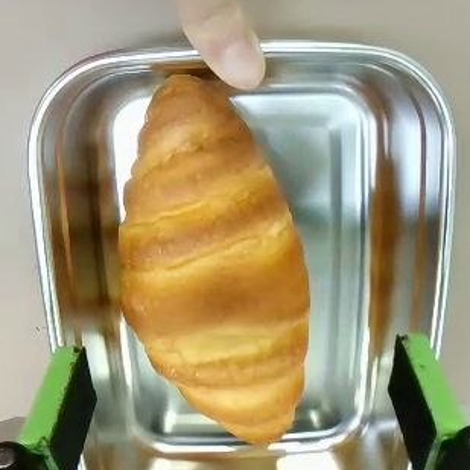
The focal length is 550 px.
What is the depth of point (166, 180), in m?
0.175
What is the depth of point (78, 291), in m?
0.188
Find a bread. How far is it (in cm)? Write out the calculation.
Position in the image: (213, 254)
Endpoints: (119, 259), (304, 259)
Size in pixels = 304 - 119 = 185 px
True size ≈ 6.3 cm
Depth = focal length × true size / size in pixels = 550 × 6.3 / 185 = 18.7 cm
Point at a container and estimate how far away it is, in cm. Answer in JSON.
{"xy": [420, 283], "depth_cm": 17.7}
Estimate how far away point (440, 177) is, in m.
0.157
